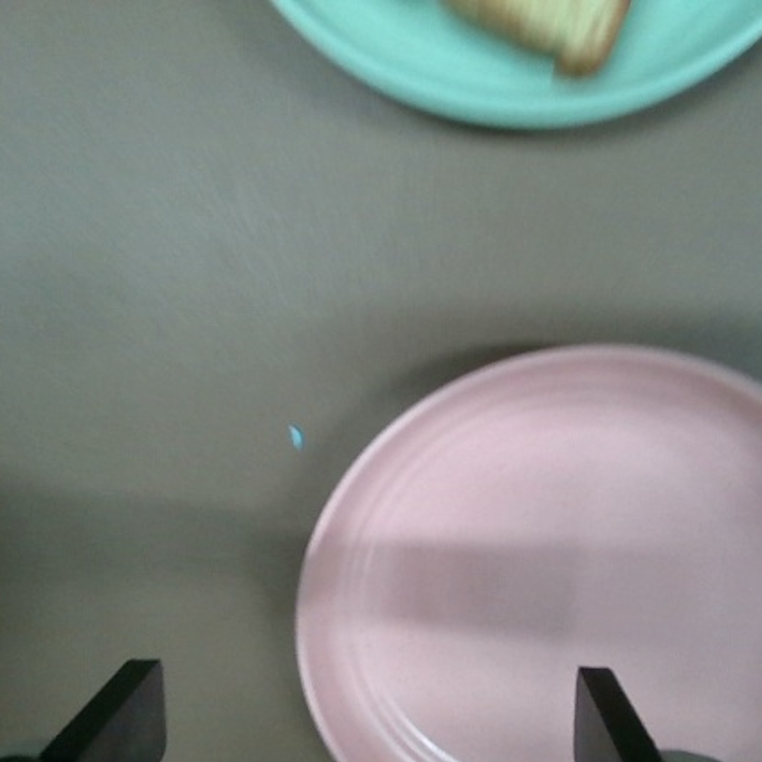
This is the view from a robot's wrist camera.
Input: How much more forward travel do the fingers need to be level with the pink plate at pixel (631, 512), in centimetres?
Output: 9.3 cm.
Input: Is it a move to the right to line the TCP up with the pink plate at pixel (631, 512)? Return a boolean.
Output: true
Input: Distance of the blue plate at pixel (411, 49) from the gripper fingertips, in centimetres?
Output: The blue plate at pixel (411, 49) is 19.2 cm away.
